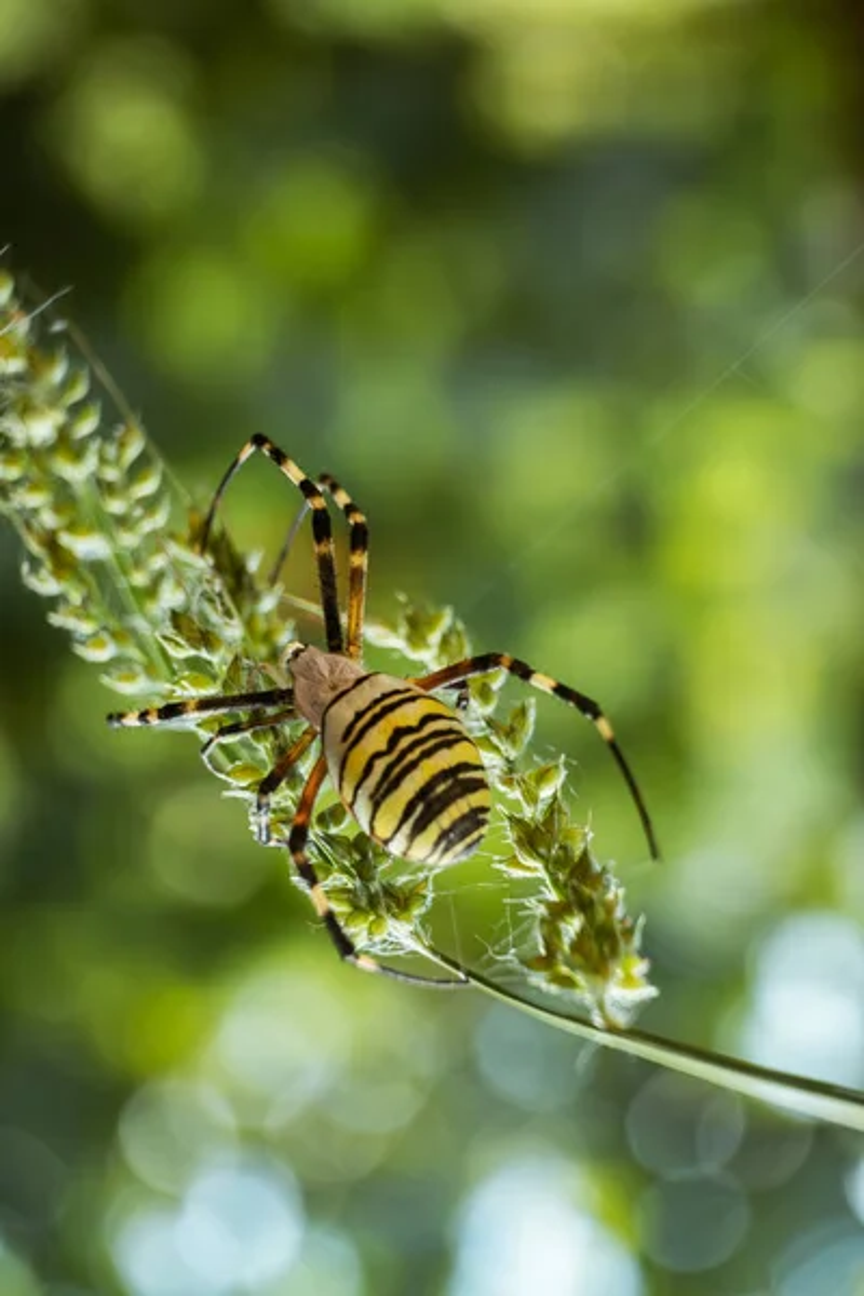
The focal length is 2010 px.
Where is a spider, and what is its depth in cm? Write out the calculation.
Pixel: (372, 724)
Opposite edges: (221, 482), (463, 979)
Apparent size = √((463 − 221)² + (979 − 482)²) = 553 px
Real size ≈ 3.5 cm
Distance from the camera = focal length × real size ÷ apparent size = 2010 × 3.5 ÷ 553 = 12.7 cm
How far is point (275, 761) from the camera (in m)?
0.120
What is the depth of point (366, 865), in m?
0.117
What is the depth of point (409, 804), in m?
0.123
